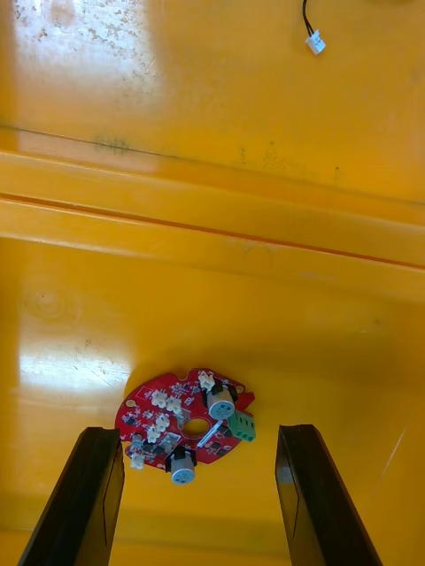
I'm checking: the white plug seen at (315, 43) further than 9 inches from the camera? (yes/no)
no
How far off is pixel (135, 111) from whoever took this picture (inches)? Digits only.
6.8
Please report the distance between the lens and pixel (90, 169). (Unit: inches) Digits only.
4.8
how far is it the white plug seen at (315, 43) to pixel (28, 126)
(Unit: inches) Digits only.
5.7
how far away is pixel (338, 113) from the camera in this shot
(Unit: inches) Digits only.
6.8
